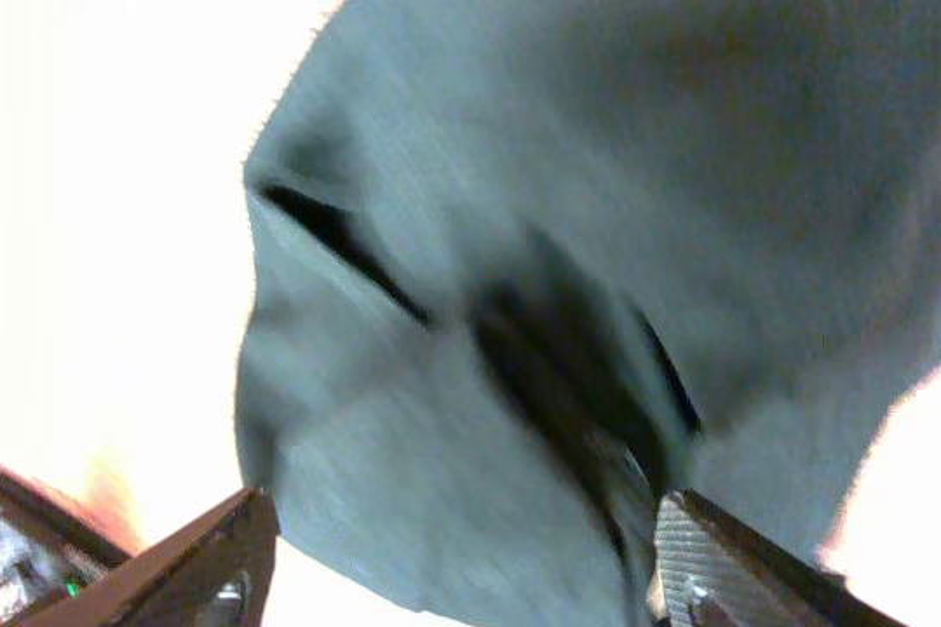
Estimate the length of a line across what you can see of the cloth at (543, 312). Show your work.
True size ≈ 23.4 cm
Edge pixels: (253, 312), (934, 312)
Apparent size = 934 − 253 = 681 px
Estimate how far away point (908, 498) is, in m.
0.18
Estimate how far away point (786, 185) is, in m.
0.15
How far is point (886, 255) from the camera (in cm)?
15.2
